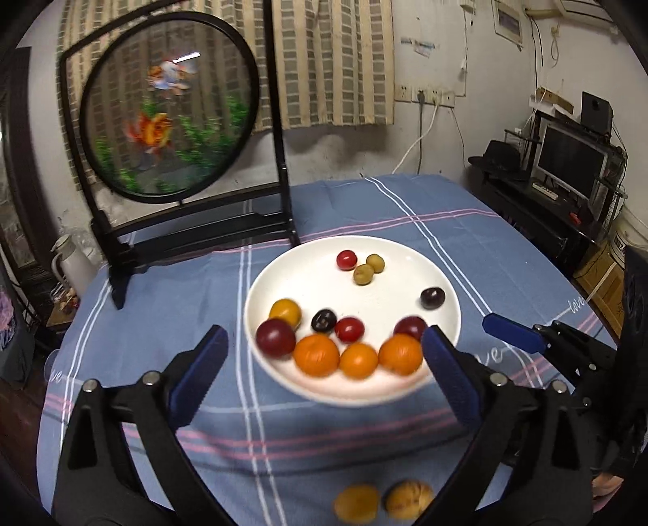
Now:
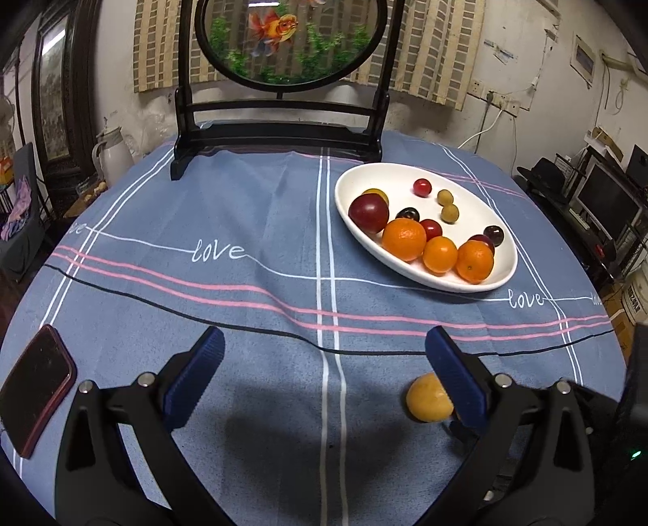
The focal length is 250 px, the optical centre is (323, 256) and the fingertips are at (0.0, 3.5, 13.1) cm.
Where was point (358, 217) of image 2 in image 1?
[264, 348]
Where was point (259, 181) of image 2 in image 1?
[183, 306]
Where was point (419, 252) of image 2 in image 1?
[334, 366]
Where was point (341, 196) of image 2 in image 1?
[251, 317]
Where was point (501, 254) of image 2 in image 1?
[442, 320]
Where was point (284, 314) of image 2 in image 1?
[219, 452]
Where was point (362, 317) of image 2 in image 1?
[288, 441]
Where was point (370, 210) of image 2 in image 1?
[275, 337]
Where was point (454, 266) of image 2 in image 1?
[380, 366]
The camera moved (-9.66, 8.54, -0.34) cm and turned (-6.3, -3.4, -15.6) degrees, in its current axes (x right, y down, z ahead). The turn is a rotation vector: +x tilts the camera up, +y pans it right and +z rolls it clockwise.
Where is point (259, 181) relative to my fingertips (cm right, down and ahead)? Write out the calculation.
Same point in image 1: (183, 306)
Lens distortion: too large to triangulate
Depth by eye: about 32.6 cm
Right of the camera: about -8.9 cm
Down from the camera: about -10.4 cm
Offset = (right, down, depth) - fingertips = (-8.9, -10.4, 32.6) - (0.0, 3.5, 13.1) = (-8.9, -13.9, 19.5) cm
Would the fingertips close on that exact spot? no
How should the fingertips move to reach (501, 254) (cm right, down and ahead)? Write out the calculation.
Same point in image 1: (442, 320)
Lens distortion: too large to triangulate
Depth by eye: about 26.4 cm
Right of the camera: about 23.0 cm
Down from the camera: about -0.3 cm
Offset = (right, down, depth) - fingertips = (23.0, -0.3, 26.4) - (0.0, 3.5, 13.1) = (23.0, -3.8, 13.3) cm
Would the fingertips close on that exact spot? no
